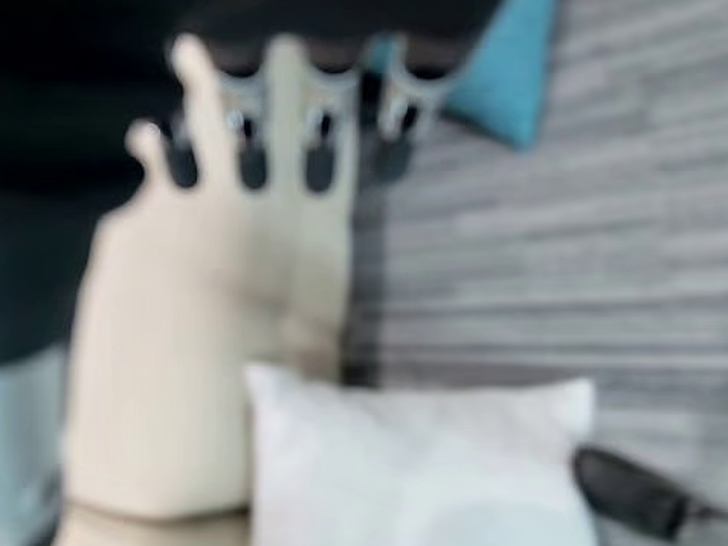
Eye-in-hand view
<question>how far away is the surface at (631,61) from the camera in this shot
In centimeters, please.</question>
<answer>About 71.4 cm from the camera.</answer>
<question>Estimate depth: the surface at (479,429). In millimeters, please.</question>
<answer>509 mm or so.</answer>
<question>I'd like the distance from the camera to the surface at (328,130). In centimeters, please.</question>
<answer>It's roughly 15.0 cm from the lens.</answer>
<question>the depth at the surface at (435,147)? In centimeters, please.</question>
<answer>Its depth is about 80.6 cm.</answer>
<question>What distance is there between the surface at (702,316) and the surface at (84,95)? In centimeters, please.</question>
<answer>I get 70.4 cm.</answer>
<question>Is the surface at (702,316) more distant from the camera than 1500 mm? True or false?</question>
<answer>false</answer>
